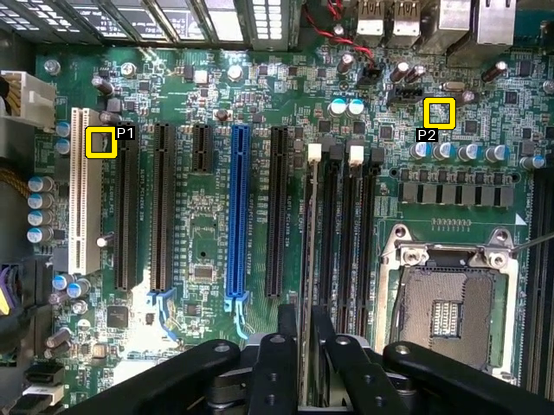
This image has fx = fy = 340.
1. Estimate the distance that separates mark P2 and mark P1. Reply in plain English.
~18.3 cm
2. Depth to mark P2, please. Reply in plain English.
It's roughly 18.3 cm from the lens.
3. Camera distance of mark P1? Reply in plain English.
That's 18.2 cm.
